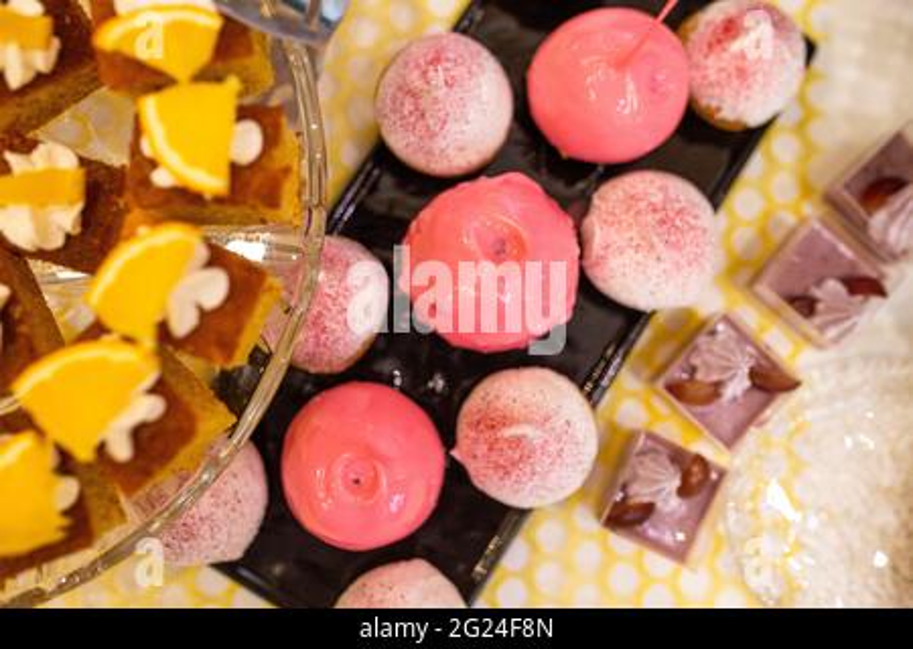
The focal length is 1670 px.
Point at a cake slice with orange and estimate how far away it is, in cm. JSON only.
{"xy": [120, 408], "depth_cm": 49.8}
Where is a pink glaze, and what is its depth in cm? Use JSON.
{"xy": [485, 252], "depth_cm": 61.1}
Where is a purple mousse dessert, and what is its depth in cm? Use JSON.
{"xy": [727, 380], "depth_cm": 64.7}
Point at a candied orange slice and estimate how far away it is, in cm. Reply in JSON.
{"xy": [86, 390], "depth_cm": 49.0}
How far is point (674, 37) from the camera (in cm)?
63.6
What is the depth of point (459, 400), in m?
0.652
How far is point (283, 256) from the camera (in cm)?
57.5
